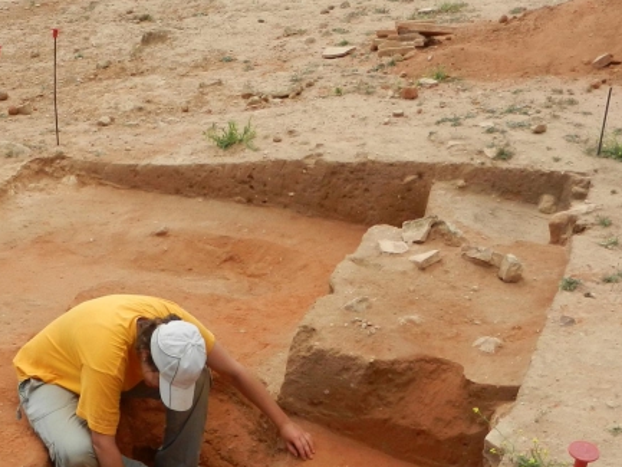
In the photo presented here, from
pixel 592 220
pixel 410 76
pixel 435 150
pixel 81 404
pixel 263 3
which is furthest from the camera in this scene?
pixel 263 3

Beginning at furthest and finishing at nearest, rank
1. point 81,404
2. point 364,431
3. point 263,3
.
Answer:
point 263,3 > point 364,431 > point 81,404

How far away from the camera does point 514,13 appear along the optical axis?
33.7 ft

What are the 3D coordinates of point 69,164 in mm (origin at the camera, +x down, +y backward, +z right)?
(-511, -7100, -1769)

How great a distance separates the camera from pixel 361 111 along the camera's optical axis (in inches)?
307

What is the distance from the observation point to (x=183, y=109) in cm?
814

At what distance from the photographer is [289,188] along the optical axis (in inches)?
272

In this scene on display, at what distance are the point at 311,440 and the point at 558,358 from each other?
1169 mm

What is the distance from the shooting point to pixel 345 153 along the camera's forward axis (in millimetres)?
6902

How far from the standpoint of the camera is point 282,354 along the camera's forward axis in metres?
5.01

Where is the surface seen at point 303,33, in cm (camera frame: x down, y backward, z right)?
(-203, -1026, -9)

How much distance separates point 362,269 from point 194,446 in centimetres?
139

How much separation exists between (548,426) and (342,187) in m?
3.29

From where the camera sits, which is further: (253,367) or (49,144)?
(49,144)

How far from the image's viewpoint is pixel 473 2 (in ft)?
36.1

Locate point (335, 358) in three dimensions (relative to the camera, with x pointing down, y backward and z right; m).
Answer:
(0.58, -4.56, 0.11)

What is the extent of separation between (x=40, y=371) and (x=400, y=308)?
69.8 inches

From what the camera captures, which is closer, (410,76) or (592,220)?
(592,220)

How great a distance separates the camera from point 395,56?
30.1 feet

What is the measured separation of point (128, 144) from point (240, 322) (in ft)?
8.19

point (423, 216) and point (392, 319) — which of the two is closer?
point (392, 319)

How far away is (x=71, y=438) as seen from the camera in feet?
13.2

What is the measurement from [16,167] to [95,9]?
5.99 meters
